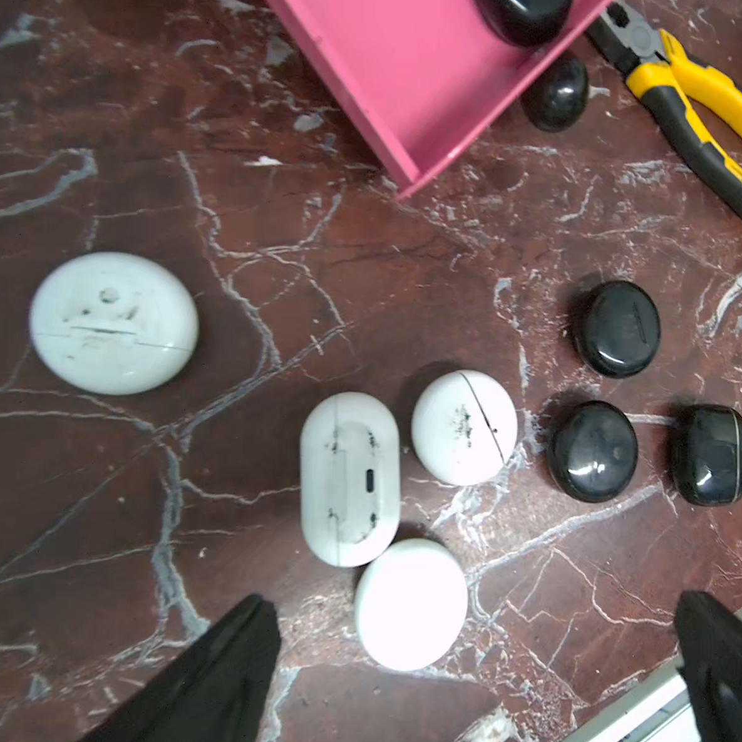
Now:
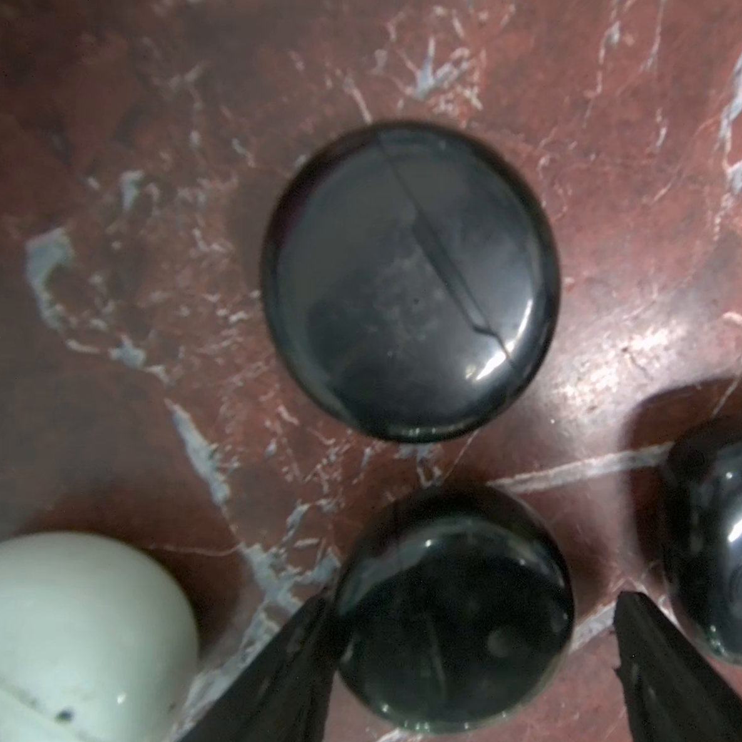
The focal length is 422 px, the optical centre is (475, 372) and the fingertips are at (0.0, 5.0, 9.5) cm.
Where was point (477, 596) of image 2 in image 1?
[614, 433]
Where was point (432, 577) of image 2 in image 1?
[600, 420]
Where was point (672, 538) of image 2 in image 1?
[679, 452]
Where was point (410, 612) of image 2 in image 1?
[592, 430]
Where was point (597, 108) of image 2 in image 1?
[662, 296]
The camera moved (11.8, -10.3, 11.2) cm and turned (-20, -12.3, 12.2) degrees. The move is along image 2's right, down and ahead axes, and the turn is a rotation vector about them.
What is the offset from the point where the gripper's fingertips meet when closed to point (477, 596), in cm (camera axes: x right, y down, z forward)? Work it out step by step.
In image 1: (614, 433)
Lens distortion: small
Corrected for the turn = (614, 433) rotated by (20, 12.3, -12.2) degrees = (724, 237)
Parallax in y = 237 - 596 = -359 px
Pixels from centre = 237 - 372 = -135 px
Depth = (focal length * move down - pixels from centre * move ahead) / parallax = (422 * (-10.3) - (-135) * 11.2) / (-359) = (-4346.6 - (-1512)) / (-359) = -2834.6 / (-359) = 7.9 cm
Right of the camera: about 0.0 cm
Down from the camera: about 3.9 cm
From the fingertips = (right, down, depth) - fingertips = (0.0, 3.9, 7.9) - (0.0, 5.0, 9.5) = (0.0, -1.1, -1.6) cm
If I closed now, would that point be between the fingertips? maybe
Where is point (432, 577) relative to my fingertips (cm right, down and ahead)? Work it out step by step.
In image 1: (600, 420)
Lens distortion: small
Corrected for the turn = (600, 420) rotated by (20, 12.3, -12.2) degrees = (705, 226)
Parallax in y = 226 - 577 = -351 px
Pixels from centre = 226 - 372 = -146 px
Depth = (focal length * move down - pixels from centre * move ahead) / parallax = (422 * (-10.3) - (-146) * 11.2) / (-351) = (-4346.6 - (-1635.2)) / (-351) = -2711.4 / (-351) = 7.7 cm
Right of the camera: about -0.8 cm
Down from the camera: about 3.5 cm
From the fingertips = (right, down, depth) - fingertips = (-0.8, 3.5, 7.7) - (0.0, 5.0, 9.5) = (-0.8, -1.5, -1.8) cm
If I closed now, would that point be between the fingertips? no
